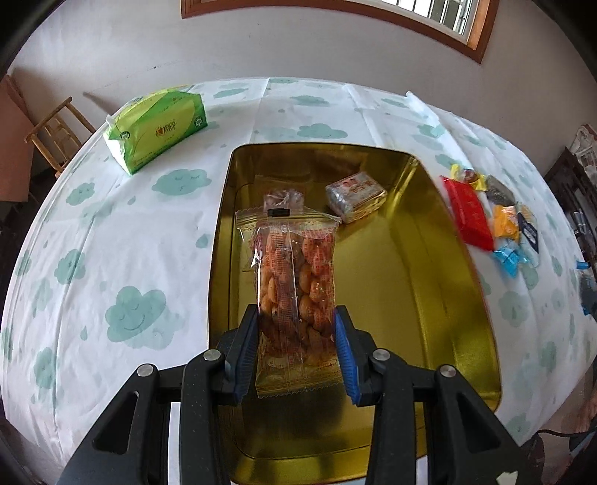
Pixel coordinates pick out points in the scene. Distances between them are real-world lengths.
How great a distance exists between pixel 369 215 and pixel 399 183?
0.055 meters

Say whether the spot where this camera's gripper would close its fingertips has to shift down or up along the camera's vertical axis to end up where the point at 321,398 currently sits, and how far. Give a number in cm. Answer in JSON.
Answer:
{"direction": "down", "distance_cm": 6.2}

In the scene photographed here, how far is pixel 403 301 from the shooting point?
0.558 ft

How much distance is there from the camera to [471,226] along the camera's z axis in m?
0.202

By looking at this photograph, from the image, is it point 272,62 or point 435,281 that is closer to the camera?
point 435,281

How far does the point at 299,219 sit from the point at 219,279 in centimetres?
5.9

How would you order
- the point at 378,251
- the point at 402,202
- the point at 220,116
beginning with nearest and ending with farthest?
the point at 378,251
the point at 402,202
the point at 220,116

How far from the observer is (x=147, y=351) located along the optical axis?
0.441 feet

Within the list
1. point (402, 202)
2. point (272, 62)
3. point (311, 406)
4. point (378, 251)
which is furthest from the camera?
point (272, 62)

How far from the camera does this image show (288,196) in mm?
187

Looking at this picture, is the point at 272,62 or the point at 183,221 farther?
the point at 272,62

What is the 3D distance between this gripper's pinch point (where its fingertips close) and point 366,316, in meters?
0.062

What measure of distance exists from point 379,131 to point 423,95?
1.072 m

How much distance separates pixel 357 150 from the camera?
0.630ft

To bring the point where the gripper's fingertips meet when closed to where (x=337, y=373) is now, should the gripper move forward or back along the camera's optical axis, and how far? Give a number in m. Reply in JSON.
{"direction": "back", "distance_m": 0.022}

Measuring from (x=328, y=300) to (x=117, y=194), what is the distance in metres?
0.271

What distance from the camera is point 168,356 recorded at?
0.445 feet

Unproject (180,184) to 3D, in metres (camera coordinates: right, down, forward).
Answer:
(-0.128, -0.074, 0.218)

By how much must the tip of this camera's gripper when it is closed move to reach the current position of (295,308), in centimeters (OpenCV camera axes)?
(-0.1, -0.9, -2.5)

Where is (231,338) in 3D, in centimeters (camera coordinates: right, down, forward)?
(-2.8, 3.6, 8.9)

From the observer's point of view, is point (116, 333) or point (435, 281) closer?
point (116, 333)

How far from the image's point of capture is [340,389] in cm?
13.5

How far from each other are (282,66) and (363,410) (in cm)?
124.0

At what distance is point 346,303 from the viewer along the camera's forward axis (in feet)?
0.547

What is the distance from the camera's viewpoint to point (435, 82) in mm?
809

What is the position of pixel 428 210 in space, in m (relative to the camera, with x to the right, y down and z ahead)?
(0.120, -0.039, 0.182)

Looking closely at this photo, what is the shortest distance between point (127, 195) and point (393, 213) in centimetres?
29.8
